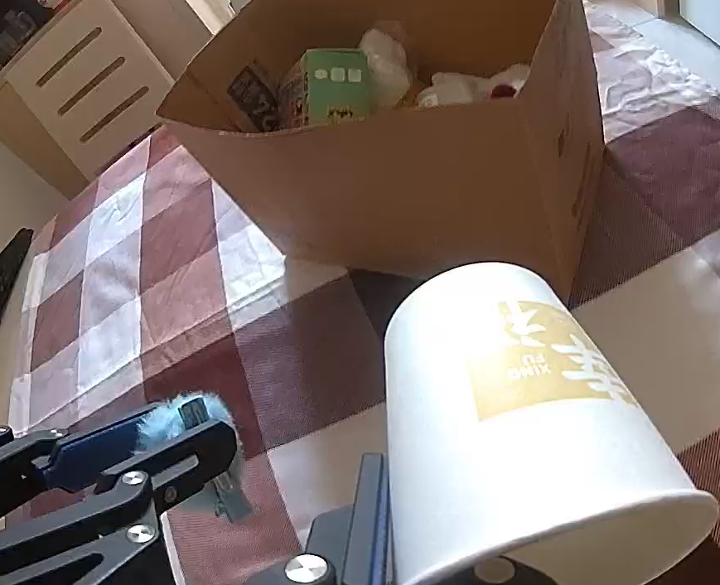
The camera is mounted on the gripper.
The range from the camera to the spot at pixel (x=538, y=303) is 117 millimetres.
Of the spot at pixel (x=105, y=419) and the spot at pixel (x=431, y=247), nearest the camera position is the spot at pixel (x=431, y=247).
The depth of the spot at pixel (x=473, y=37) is 311 millimetres.
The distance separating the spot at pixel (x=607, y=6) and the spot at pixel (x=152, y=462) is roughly 2041 millimetres.
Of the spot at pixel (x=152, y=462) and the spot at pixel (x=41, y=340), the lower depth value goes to the spot at pixel (x=152, y=462).
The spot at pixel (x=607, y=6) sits 1525 millimetres from the camera.
